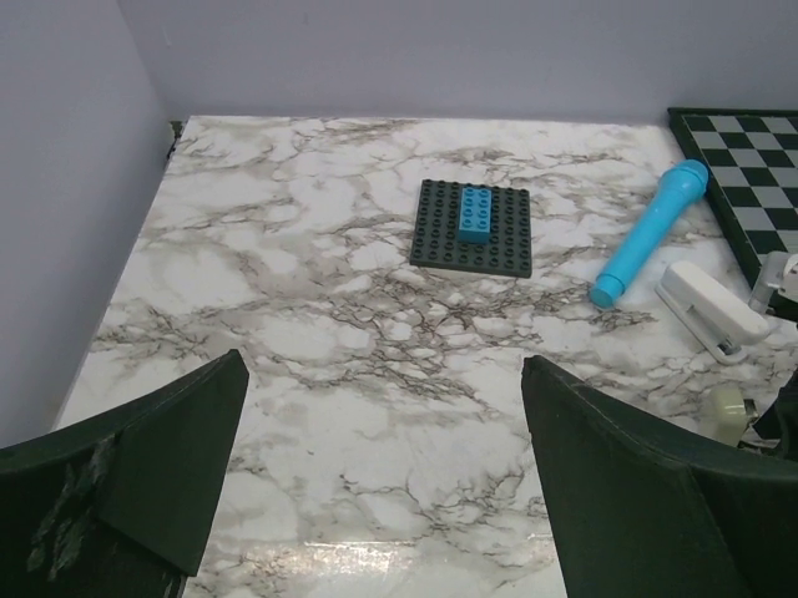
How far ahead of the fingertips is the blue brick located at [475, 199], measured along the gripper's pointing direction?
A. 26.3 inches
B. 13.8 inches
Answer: B
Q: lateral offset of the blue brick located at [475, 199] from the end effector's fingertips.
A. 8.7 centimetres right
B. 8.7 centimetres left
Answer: A
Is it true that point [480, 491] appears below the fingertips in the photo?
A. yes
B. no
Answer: A
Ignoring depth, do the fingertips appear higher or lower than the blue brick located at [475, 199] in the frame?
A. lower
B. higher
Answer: A
